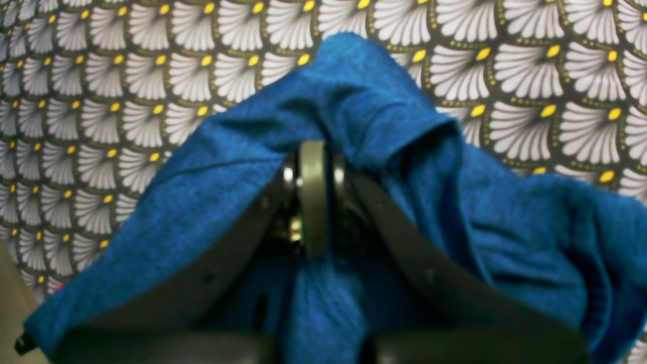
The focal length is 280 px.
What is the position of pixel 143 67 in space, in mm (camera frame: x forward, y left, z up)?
(160, 105, 67)

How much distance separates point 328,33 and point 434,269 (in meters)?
0.128

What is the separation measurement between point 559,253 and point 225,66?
7.06 inches

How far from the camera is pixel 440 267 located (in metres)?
0.061

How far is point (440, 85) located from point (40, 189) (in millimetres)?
246

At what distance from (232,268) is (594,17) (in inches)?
7.23

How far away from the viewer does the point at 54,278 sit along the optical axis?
0.573 feet

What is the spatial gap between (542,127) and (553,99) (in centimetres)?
1.4

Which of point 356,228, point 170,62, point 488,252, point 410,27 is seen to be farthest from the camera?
point 170,62

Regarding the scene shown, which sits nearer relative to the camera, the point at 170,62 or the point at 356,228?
the point at 356,228

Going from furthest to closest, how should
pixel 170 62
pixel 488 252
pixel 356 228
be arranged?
pixel 170 62
pixel 488 252
pixel 356 228

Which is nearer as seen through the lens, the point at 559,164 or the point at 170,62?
the point at 559,164

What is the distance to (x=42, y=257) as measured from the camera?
176mm

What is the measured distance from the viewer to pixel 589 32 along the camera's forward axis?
0.409ft

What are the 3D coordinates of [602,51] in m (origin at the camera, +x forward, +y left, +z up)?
(0.123, -0.126, 0.059)

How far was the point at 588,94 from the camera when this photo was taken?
0.408 ft

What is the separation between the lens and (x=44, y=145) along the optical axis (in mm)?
172

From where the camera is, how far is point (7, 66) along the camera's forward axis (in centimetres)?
17.6

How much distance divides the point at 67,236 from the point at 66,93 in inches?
3.49

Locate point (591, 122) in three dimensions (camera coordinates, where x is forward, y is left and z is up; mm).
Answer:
(124, -121, 27)

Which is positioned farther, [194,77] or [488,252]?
[194,77]

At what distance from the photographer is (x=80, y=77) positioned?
0.167 metres

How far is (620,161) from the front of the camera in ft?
0.402
